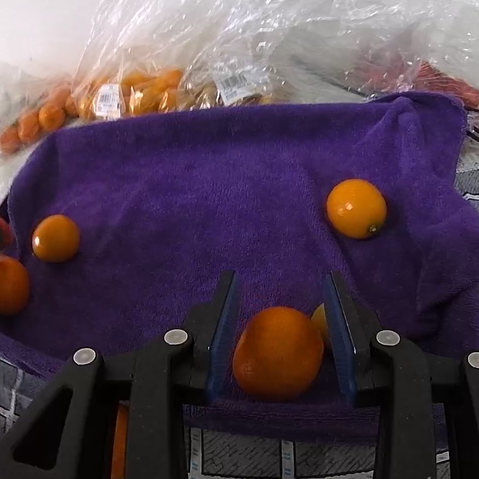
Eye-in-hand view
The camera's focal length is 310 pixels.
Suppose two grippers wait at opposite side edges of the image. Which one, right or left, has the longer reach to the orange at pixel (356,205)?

left

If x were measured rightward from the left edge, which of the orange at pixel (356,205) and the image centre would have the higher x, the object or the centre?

the object

